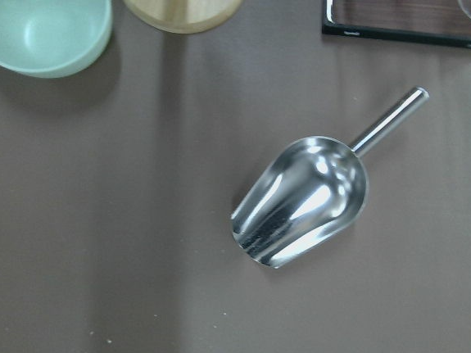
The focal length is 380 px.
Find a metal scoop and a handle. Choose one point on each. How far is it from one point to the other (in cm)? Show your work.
Metal scoop: pixel (309, 196), depth ≈ 37.8 cm
Handle: pixel (418, 96), depth ≈ 42.9 cm
Gap in the image plane ≈ 17.2 cm
Depth gap = 42.9 - 37.8 = 5.1 cm
Straight-line distance = √(gap in the image plane² + depth gap²) = √(17.2² + 5.1²) = 17.9 cm
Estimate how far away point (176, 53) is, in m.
0.418
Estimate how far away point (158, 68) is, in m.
0.415
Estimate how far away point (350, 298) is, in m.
0.401
